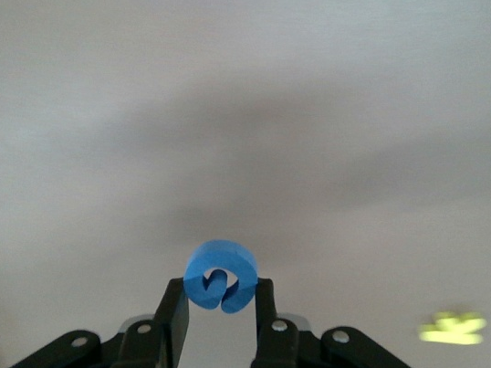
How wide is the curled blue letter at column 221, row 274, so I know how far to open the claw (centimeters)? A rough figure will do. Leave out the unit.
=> 3
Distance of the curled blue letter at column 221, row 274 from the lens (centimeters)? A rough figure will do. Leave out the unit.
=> 15
